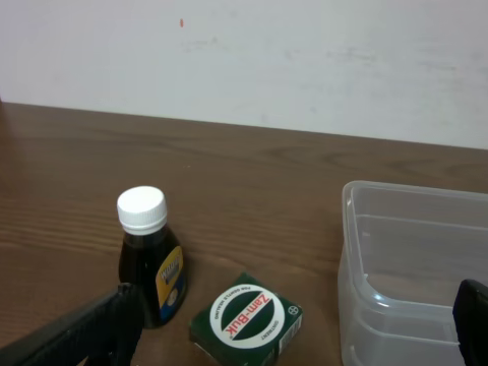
fingertips nearer the white cap near (140, 201) or the container near (432, 238): The white cap.
the bottle near (151, 268) forward offset from the jaw tips along the gripper's axis: 0.110 metres.
horizontal and vertical fingertip correction for the green Zam-Buk box near (244, 329): Left by 0.033 metres and down by 0.129 metres.
fingertip-to-bottle near (151, 268) lateral offset: Left by 0.097 metres.
end effector to the green Zam-Buk box near (244, 329) axial: 0.097 metres.
